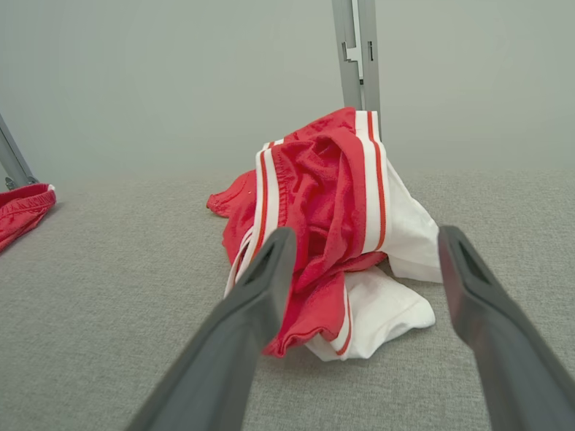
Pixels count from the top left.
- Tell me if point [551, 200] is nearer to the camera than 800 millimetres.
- Yes.
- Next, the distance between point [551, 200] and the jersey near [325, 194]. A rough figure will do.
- About 257 millimetres.
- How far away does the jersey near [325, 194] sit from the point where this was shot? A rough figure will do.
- About 250 millimetres.
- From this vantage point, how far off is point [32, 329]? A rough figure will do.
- About 323 millimetres.
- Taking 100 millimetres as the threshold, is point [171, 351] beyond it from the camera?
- Yes.
